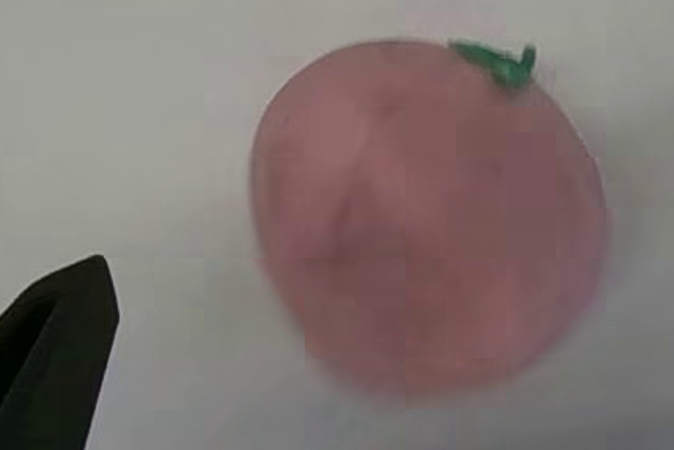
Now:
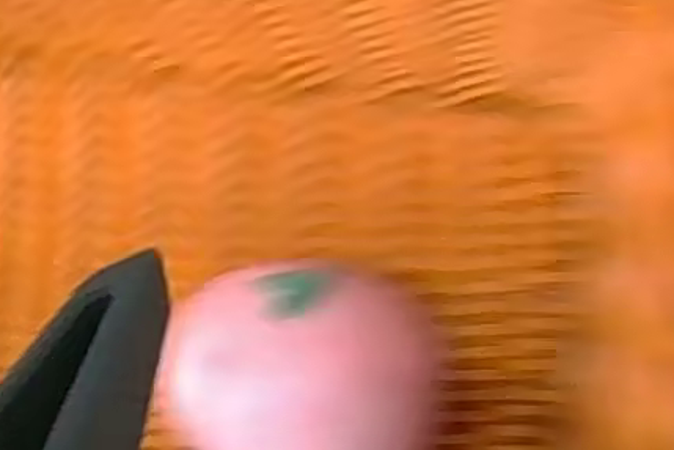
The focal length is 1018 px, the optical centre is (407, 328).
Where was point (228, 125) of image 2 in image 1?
out of view
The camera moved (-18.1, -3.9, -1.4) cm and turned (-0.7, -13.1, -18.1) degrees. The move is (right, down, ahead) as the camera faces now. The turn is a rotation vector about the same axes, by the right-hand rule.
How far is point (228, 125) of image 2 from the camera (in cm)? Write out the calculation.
Match in image 1: out of view, so can't triangulate
Estimated depth ~ 28.7 cm
